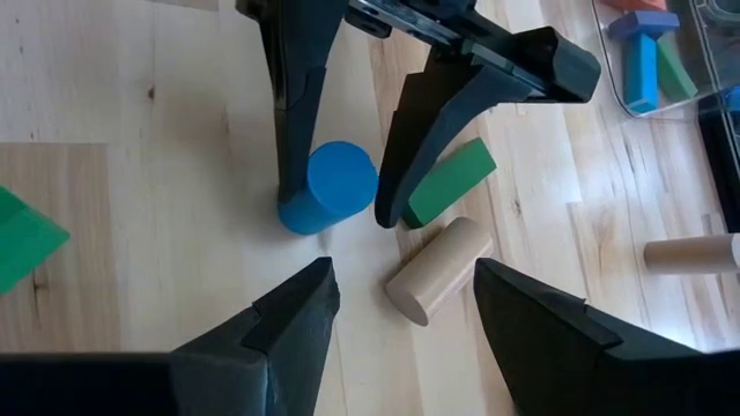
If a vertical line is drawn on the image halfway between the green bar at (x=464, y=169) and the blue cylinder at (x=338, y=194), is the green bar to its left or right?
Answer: right
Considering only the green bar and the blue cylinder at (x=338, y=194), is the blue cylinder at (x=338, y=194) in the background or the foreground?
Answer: the foreground
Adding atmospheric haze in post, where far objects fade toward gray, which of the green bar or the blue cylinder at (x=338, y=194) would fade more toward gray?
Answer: the green bar
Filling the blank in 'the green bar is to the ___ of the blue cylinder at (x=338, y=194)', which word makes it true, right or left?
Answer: right
